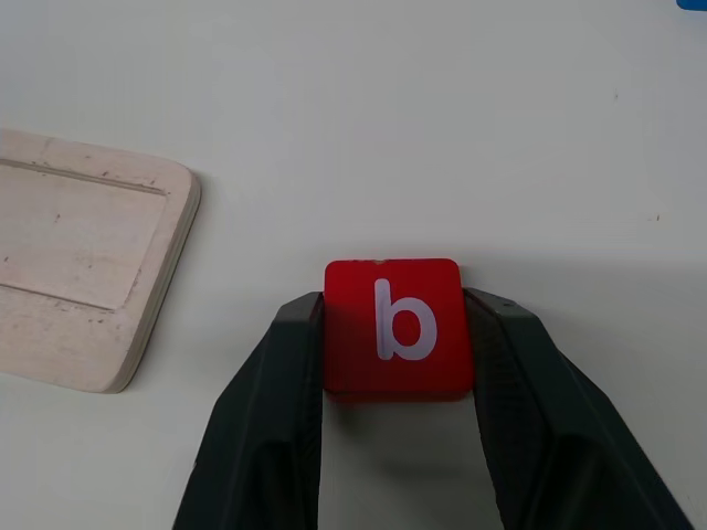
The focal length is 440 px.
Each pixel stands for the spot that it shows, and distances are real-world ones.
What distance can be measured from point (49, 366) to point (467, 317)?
98mm

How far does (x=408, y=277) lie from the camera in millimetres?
96

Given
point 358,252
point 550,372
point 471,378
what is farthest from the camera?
point 358,252

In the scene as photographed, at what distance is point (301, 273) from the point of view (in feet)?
0.380

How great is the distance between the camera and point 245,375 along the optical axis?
2.74 inches

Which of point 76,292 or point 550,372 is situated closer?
point 550,372

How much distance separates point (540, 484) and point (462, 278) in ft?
0.196

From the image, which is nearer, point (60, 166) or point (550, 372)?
point (550, 372)

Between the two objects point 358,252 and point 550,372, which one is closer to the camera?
point 550,372

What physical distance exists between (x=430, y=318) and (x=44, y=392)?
94 mm

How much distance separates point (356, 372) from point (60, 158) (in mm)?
104

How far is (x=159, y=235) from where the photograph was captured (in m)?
0.115

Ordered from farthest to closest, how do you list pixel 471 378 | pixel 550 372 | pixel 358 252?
1. pixel 358 252
2. pixel 471 378
3. pixel 550 372

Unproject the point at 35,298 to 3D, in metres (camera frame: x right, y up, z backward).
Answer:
(-0.079, -0.009, -0.109)

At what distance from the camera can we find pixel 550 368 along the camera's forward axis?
6.7 cm

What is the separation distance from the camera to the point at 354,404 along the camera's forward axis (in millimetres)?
104

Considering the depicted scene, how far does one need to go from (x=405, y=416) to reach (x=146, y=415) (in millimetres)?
62

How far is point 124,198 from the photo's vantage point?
120 mm

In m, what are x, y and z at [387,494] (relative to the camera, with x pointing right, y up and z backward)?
(0.008, -0.050, -0.095)

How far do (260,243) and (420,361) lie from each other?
2.16 inches

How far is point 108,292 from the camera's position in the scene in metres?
0.110

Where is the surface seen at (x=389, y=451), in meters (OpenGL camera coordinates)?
(0.009, -0.043, -0.100)

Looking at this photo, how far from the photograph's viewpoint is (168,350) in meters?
0.108
